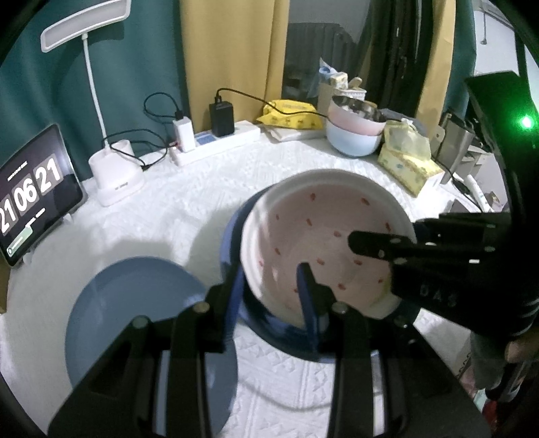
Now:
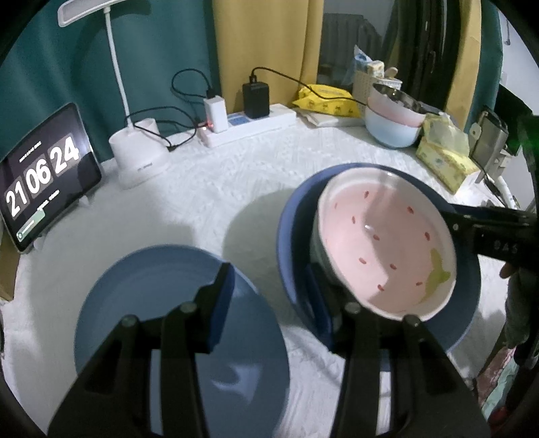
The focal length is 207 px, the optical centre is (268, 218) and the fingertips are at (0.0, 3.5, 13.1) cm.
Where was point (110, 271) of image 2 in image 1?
[92, 281]
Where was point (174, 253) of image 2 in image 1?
[147, 264]
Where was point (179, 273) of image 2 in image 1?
[150, 281]
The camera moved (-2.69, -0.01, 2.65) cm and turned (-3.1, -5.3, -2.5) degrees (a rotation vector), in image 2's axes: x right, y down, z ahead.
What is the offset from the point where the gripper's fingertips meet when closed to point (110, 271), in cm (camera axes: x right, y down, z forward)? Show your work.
Match in image 1: (92, 281)
Lens distortion: too large to triangulate
Depth ≈ 14.9 cm
Right of the camera ≈ -14.9 cm
Down from the camera ≈ 5.0 cm
From the fingertips = (right, down, depth) - fingertips = (-14.9, 5.0, 14.9) - (0.0, 3.5, 13.1) = (-14.9, 1.5, 1.8) cm
Between the fingers? no
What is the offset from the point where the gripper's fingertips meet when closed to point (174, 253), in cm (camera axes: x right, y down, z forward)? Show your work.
Match in image 1: (147, 264)
Lens distortion: too large to triangulate
Depth ≈ 16.3 cm
Right of the camera ≈ -8.0 cm
Down from the camera ≈ 3.0 cm
From the fingertips = (right, down, depth) - fingertips = (-8.0, 3.0, 16.3) - (0.0, 3.5, 13.1) = (-8.0, -0.5, 3.2) cm
Between the fingers? no
